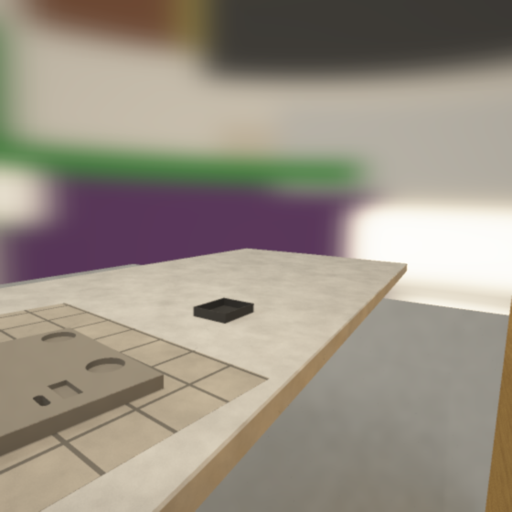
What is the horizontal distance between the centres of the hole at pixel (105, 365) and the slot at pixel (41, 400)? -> 2.9 inches
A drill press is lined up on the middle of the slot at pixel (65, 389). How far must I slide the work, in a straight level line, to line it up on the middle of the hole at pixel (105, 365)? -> 2.1 inches
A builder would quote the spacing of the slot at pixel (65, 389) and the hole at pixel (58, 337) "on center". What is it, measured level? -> 5.5 inches
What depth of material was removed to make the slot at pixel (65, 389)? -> 0.2 inches
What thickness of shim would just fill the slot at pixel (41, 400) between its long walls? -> 0.3 inches
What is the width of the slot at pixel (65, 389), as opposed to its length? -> 0.6 inches
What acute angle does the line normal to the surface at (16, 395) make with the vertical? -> 0 deg
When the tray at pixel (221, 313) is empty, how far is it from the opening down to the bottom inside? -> 0.5 inches
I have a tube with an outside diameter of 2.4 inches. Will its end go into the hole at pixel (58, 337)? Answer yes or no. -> no
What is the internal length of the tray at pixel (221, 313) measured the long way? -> 2.9 inches
